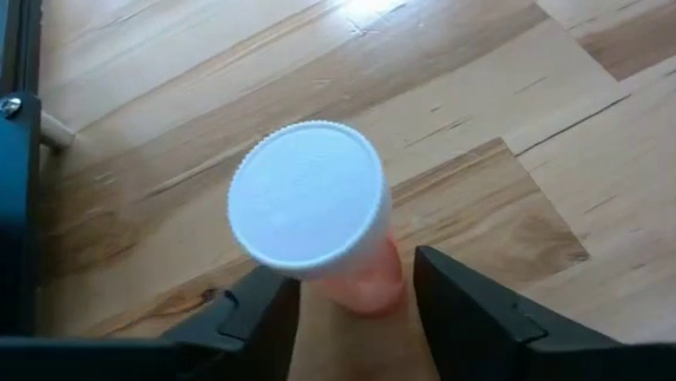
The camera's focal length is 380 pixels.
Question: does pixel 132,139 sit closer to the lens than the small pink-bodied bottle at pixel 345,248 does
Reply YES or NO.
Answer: NO.

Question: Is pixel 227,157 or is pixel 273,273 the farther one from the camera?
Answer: Pixel 227,157.

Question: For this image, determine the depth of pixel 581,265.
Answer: About 10.4 cm.

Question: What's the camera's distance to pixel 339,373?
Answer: About 10.7 cm.

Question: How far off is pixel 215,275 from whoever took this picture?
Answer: About 12.9 cm.

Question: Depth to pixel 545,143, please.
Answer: About 12.0 cm.

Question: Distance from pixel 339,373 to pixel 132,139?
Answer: About 13.0 cm.

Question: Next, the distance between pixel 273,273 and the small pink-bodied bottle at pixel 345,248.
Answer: About 3.4 cm.

